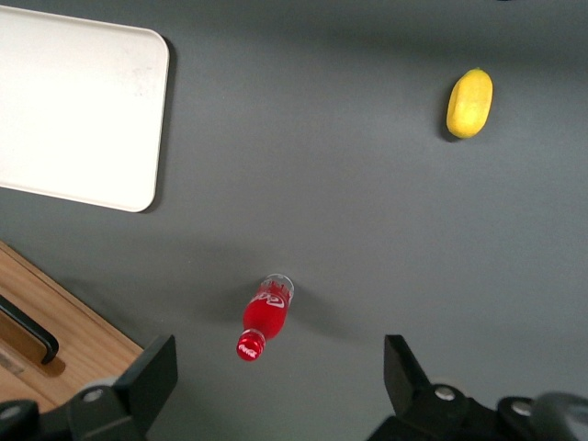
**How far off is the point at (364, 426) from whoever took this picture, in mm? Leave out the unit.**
587

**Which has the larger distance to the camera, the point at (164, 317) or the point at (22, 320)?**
point at (164, 317)

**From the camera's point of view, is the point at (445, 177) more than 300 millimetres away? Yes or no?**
yes

